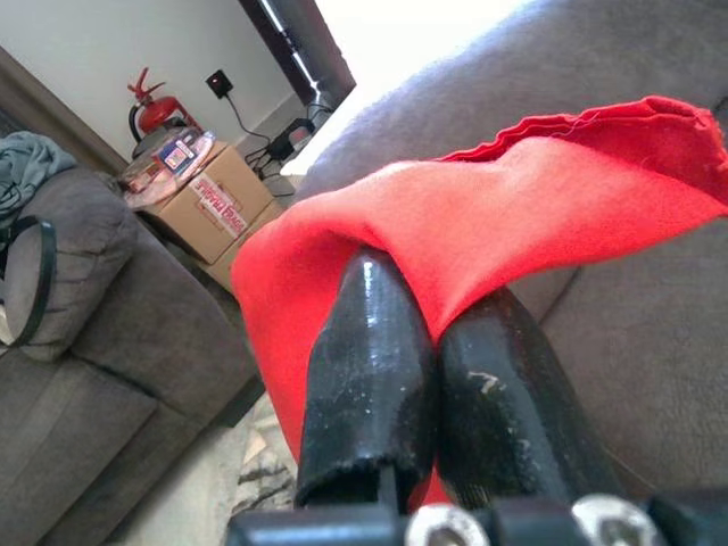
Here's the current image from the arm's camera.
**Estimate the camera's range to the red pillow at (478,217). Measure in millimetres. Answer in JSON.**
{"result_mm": 68}

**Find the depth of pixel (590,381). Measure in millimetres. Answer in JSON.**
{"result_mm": 354}

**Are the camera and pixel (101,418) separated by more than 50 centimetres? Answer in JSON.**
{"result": true}

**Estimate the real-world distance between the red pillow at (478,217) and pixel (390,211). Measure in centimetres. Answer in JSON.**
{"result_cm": 1.3}

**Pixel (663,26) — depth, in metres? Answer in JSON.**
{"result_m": 0.433}

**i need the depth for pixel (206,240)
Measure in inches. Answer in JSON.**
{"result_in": 42.0}

